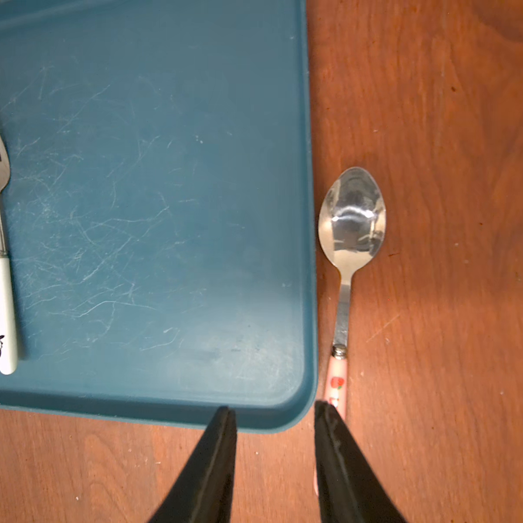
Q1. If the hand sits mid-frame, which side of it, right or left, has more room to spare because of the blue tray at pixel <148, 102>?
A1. right

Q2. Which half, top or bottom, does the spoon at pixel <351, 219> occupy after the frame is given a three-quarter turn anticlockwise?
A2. bottom

